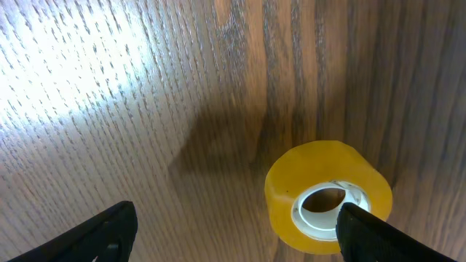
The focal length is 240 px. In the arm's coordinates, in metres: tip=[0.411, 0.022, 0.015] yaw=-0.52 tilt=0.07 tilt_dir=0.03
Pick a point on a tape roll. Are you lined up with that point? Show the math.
Tape roll: at (322, 164)
Where the gripper would land: (229, 177)
Offset right in the image ≈ 0.039 m
Offset up in the image ≈ 0.016 m
Image right, in the arm's axes = (cos(yaw), sin(yaw)) = (cos(-0.52), sin(-0.52)) = (0.868, -0.497)
Image up, in the arm's axes = (-sin(yaw), cos(yaw)) = (0.497, 0.868)
Move = offset right × image right + offset up × image up = 0.039 × (0.868, -0.497) + 0.016 × (0.497, 0.868) = (0.042, -0.005) m
Goal = tip + move = (0.411, 0.022) + (0.042, -0.005) = (0.453, 0.017) m
Distance to move = √(0.042² + (-0.005)²) = 0.042 m
Lined up (within 0.02 m)? 0.042 ≥ 0.02, so no
